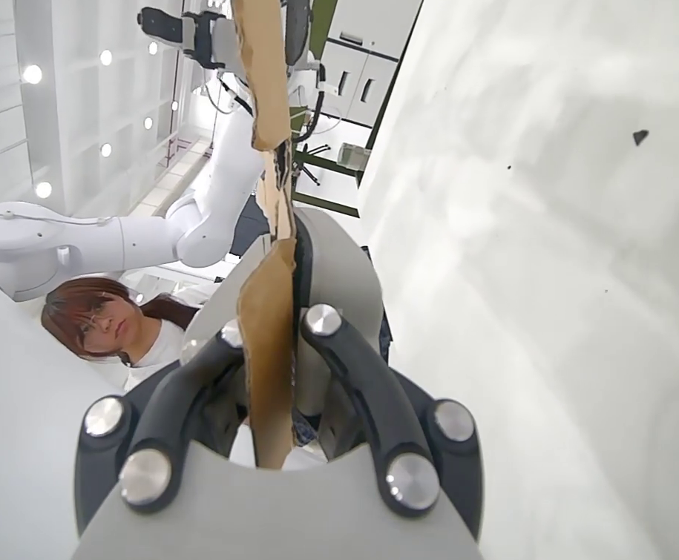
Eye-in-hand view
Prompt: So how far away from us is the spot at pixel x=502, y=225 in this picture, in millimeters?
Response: approx. 271 mm

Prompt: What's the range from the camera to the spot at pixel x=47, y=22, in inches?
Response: approx. 127.4 in

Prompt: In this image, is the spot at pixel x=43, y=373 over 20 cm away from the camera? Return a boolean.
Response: true

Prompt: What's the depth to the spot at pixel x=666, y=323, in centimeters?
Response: approx. 15.5 cm

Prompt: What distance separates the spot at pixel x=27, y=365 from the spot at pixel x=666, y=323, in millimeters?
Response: approx. 475 mm

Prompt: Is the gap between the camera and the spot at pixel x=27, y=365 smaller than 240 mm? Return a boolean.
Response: false

